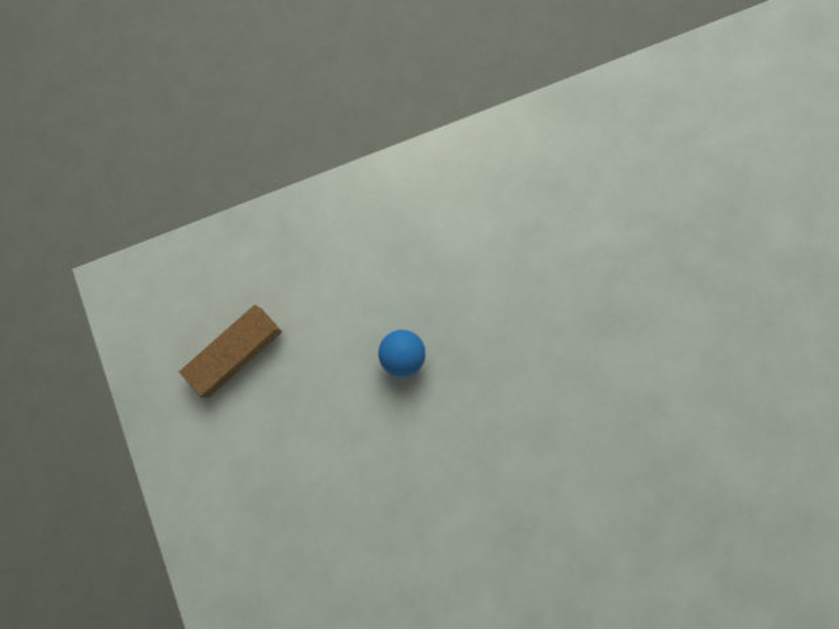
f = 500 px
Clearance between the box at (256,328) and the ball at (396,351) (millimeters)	95
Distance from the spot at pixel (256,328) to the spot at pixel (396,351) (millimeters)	132
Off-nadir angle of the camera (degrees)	9
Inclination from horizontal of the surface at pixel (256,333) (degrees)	1
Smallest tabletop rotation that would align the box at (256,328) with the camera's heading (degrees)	46
